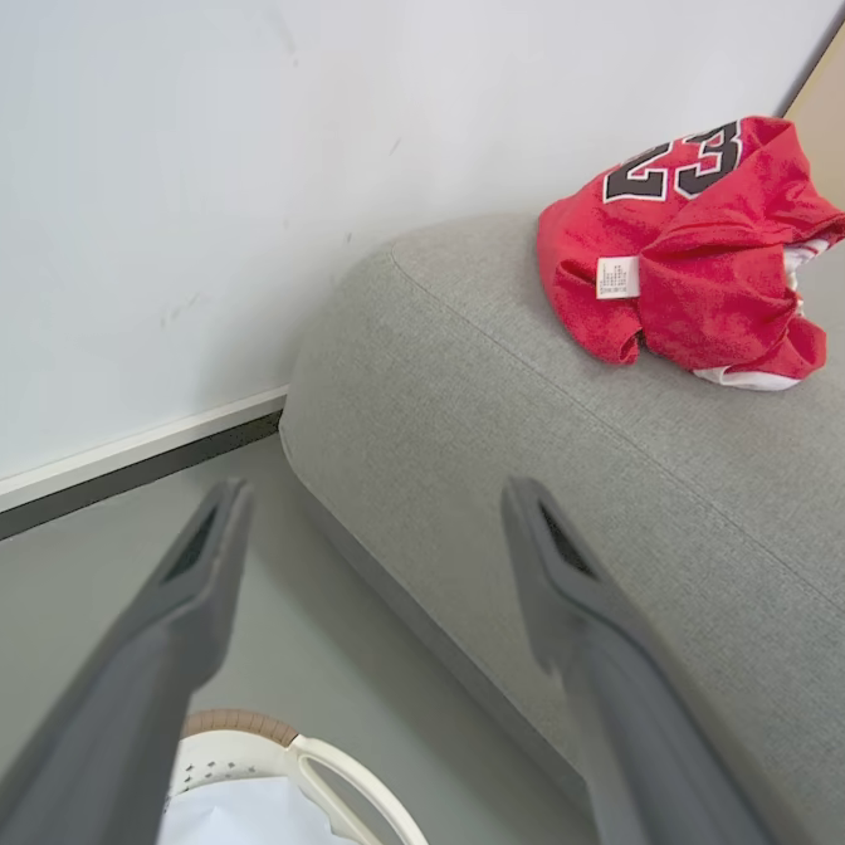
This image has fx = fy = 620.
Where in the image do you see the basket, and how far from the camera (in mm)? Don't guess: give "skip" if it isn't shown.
304,755, 359 millimeters
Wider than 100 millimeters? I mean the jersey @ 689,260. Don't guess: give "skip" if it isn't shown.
Yes.
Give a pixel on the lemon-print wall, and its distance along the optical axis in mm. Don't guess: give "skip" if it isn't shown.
skip
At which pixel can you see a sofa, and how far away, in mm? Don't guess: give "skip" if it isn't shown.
689,511, 364 millimeters
